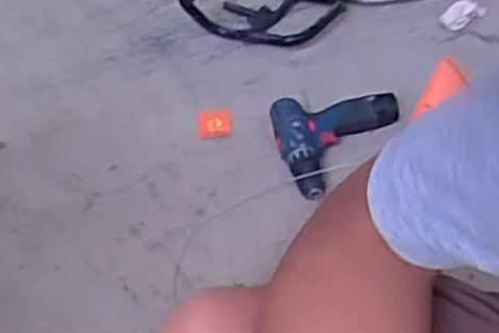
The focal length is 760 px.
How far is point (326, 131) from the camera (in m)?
1.126
